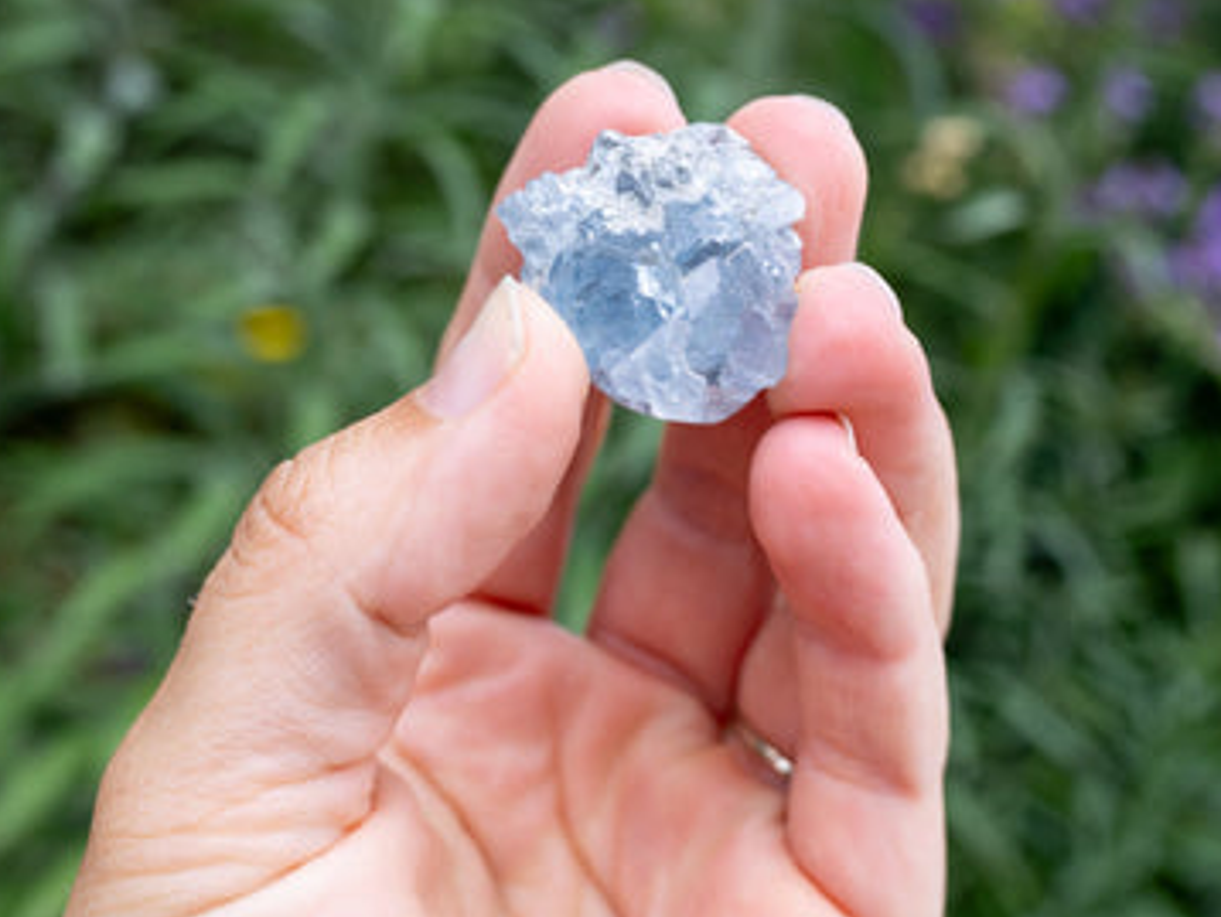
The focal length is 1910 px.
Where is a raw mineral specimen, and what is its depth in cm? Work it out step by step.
Position in the image: (666, 267)
Opposite edges: (588, 158), (758, 390)
Size in the image = √((758 − 588)² + (390 − 158)²) = 288 px
Real size ≈ 2.8 cm
Depth = focal length × real size ÷ size in the image = 1910 × 2.8 ÷ 288 = 18.6 cm
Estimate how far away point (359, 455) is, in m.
0.158
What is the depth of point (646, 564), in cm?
21.4
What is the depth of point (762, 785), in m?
0.201
